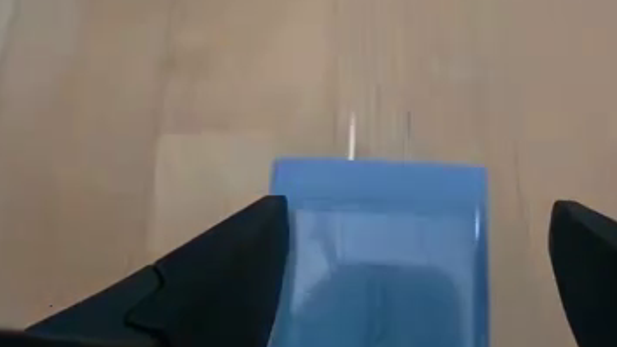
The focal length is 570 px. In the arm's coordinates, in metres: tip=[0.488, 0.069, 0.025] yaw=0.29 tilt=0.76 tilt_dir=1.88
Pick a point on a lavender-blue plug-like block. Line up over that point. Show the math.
Lavender-blue plug-like block: pixel (377, 276)
Spot straight below the gripper: (416, 222)
Offset right in the image ≈ -0.008 m
Offset up in the image ≈ -0.011 m
Image right, in the arm's axes = (cos(yaw), sin(yaw)) = (cos(0.29), sin(0.29)) = (0.958, 0.286)
Image up, in the arm's axes = (-sin(yaw), cos(yaw)) = (-0.286, 0.958)
Move = offset right × image right + offset up × image up = -0.008 × (0.958, 0.286) + (-0.011) × (-0.286, 0.958) = (-0.005, -0.013) m
Target = tip + move = (0.488, 0.069) + (-0.005, -0.013) = (0.483, 0.056) m
Distance to move = √((-0.005)² + (-0.013)²) = 0.014 m
Already lined up (within 0.02 m)? 0.014 < 0.02, so yes
